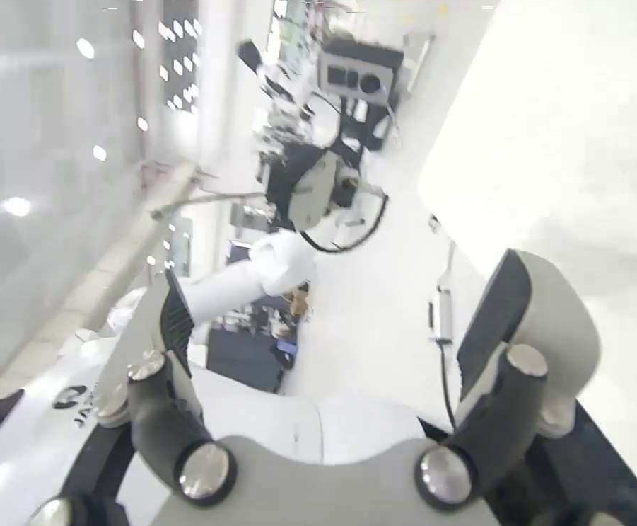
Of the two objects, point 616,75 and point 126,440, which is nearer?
point 126,440

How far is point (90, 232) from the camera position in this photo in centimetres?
595.2

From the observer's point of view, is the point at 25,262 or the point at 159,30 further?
the point at 159,30

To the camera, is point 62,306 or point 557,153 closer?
point 557,153

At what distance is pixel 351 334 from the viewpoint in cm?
310.0

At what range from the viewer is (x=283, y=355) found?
5029 millimetres

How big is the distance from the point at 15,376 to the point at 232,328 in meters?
3.041

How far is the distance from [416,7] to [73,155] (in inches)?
222.12

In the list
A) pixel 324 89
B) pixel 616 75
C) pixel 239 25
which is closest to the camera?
pixel 324 89

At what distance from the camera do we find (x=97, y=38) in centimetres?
545.2

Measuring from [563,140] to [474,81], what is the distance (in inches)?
12.08

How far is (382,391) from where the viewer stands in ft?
7.366

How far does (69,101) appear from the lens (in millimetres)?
5107

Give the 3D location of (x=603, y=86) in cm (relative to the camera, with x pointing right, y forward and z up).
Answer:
(34.8, 36.4, 21.7)

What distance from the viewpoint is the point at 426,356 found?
1.796 m

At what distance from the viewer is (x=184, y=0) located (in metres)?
6.254

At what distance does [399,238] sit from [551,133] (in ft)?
6.550

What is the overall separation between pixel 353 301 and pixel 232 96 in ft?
19.623

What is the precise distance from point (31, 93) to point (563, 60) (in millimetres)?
6347

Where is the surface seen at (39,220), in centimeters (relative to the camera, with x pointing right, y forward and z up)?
(-425.2, 492.1, 66.4)

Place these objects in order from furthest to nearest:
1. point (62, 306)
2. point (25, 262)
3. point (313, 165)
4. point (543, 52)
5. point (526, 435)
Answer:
point (62, 306)
point (25, 262)
point (543, 52)
point (313, 165)
point (526, 435)

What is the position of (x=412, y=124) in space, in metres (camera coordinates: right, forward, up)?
(0.799, 2.580, 1.179)

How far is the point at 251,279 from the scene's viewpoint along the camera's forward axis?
65.4cm
